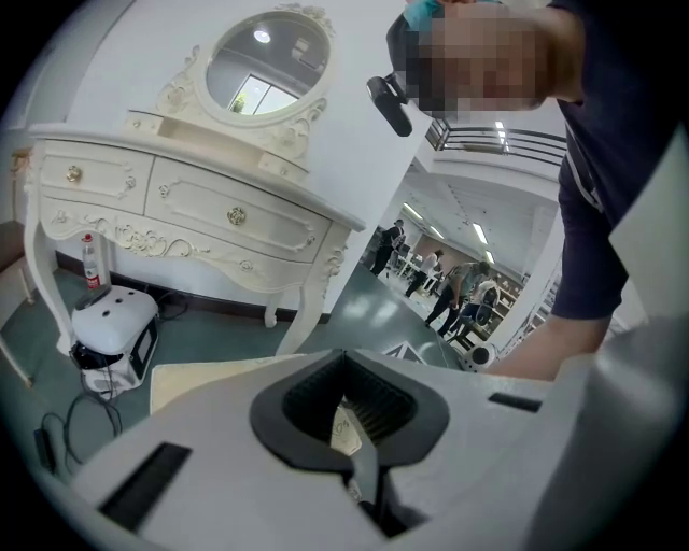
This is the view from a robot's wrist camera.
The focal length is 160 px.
How much more distant from the viewpoint is the point at x=366, y=276 than the point at x=206, y=178 in feet? A rough figure will do. Write numbers in words. Nine feet.
How much more distant from the viewpoint is the point at x=377, y=295 than the point at x=450, y=352 in feet? A rough figure will do. Write numbers in words. Two feet.
How much more distant from the viewpoint is the point at x=480, y=344 than the point at x=354, y=139 in feet? A rough figure will do. Write numbers in words. Two feet.
Give me the depth of the point at x=419, y=331. [feet] A rough figure will do. Write numbers in words. Six feet.
What distance separates the point at x=450, y=352 from the point at x=354, y=139 in feet? A rough figure will do. Write numbers in words. Eight feet.
